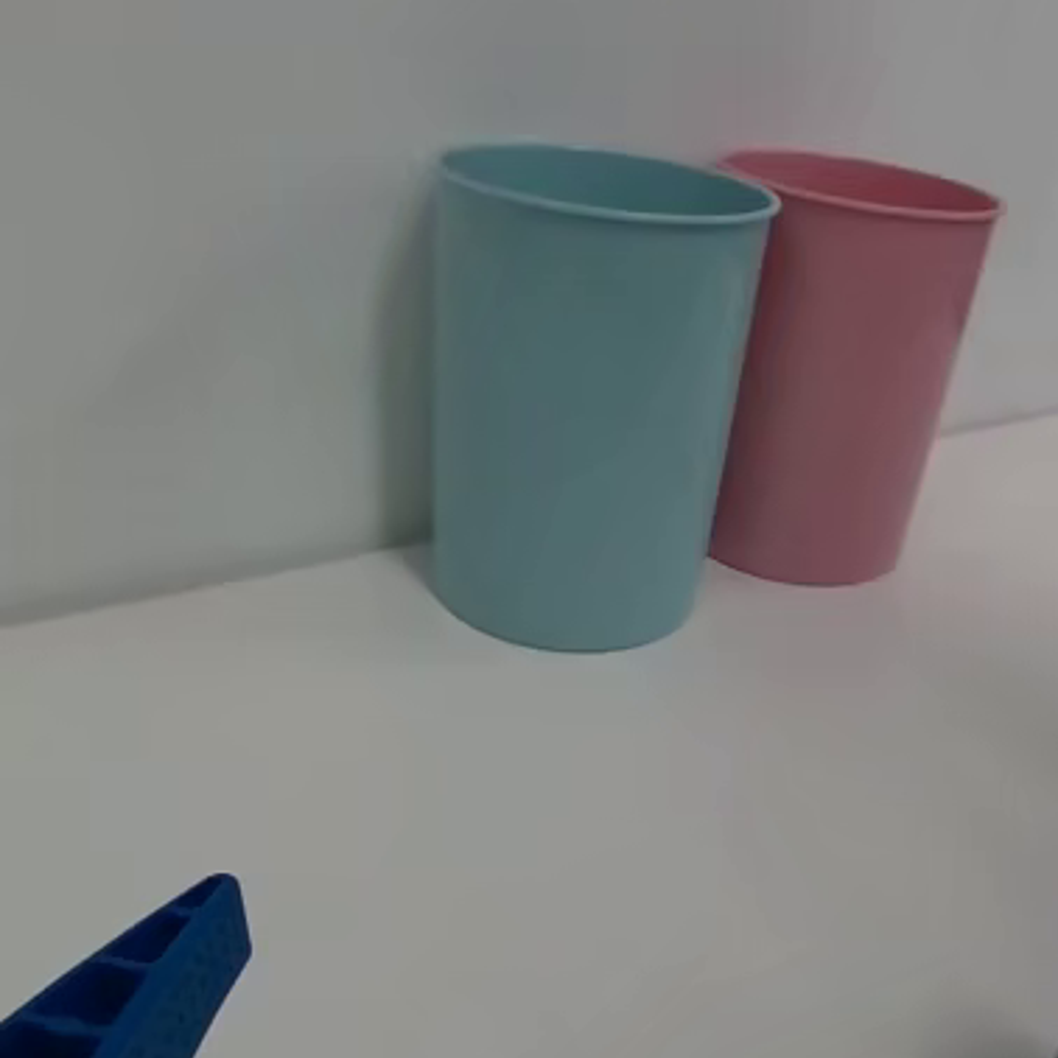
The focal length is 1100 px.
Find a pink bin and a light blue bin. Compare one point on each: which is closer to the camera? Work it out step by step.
Pink bin: pixel (866, 298), depth: about 57.6 cm
Light blue bin: pixel (586, 354), depth: about 48.9 cm
Depths: 48.9 < 57.6
Closer: light blue bin
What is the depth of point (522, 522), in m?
0.536
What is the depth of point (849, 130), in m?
0.701
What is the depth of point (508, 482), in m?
0.529
